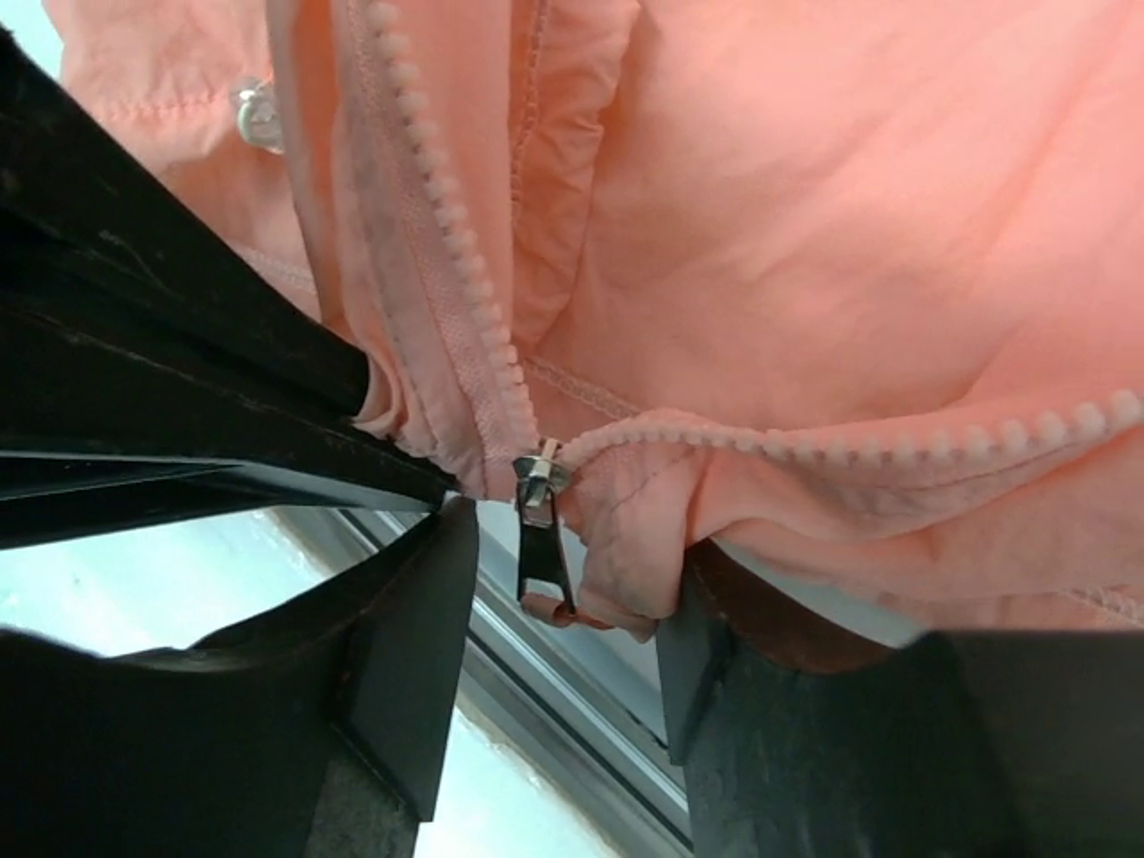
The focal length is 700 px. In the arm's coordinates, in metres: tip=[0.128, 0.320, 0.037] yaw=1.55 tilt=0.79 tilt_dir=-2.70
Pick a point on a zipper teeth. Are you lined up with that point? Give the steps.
Zipper teeth: at (442, 188)
Where the gripper would land if lowered vertically: (597, 491)
Offset right in the image ≈ 0.008 m (measured in the arm's xy plane; from this camera angle, the point appears left of the landing spot)
Offset up in the image ≈ 0.059 m
Image right, in the arm's axes = (cos(yaw), sin(yaw)) = (cos(1.55), sin(1.55)) = (0.021, 1.000)
Image up, in the arm's axes = (-sin(yaw), cos(yaw)) = (-1.000, 0.021)
Move = offset right × image right + offset up × image up = 0.008 × (0.021, 1.000) + 0.059 × (-1.000, 0.021) = (-0.059, 0.009) m
Goal = tip + move = (0.128, 0.320) + (-0.059, 0.009) = (0.069, 0.329) m
Distance to move = √((-0.059)² + 0.009²) = 0.060 m
Lined up (within 0.02 m)? 0.060 ≥ 0.02, so no
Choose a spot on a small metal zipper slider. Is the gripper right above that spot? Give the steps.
Small metal zipper slider: at (542, 478)
Where the gripper would land if lowered vertically: (597, 491)
Offset right in the image ≈ 0.012 m (measured in the arm's xy plane; from this camera angle, the point appears left of the landing spot)
Offset up in the image ≈ 0.017 m
Image right, in the arm's axes = (cos(yaw), sin(yaw)) = (cos(1.55), sin(1.55)) = (0.021, 1.000)
Image up, in the arm's axes = (-sin(yaw), cos(yaw)) = (-1.000, 0.021)
Move = offset right × image right + offset up × image up = 0.012 × (0.021, 1.000) + 0.017 × (-1.000, 0.021) = (-0.017, 0.012) m
Goal = tip + move = (0.128, 0.320) + (-0.017, 0.012) = (0.111, 0.332) m
Distance to move = √((-0.017)² + 0.012²) = 0.021 m
Lined up (within 0.02 m)? 0.021 ≥ 0.02, so no
